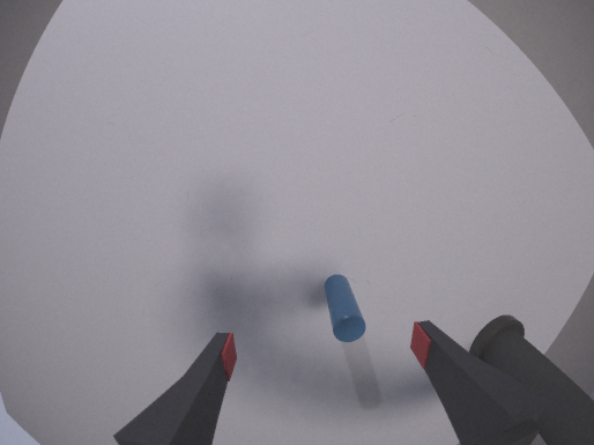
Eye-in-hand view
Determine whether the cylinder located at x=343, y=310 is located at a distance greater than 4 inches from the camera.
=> yes
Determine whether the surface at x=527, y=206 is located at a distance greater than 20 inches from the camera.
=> no
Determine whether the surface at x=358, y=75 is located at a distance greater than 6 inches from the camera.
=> yes
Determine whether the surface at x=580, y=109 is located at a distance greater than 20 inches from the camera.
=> yes
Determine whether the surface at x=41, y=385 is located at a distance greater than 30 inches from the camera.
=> no
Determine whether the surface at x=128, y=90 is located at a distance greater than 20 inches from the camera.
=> no
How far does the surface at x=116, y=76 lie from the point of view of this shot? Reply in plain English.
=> About 9.4 inches from the camera.
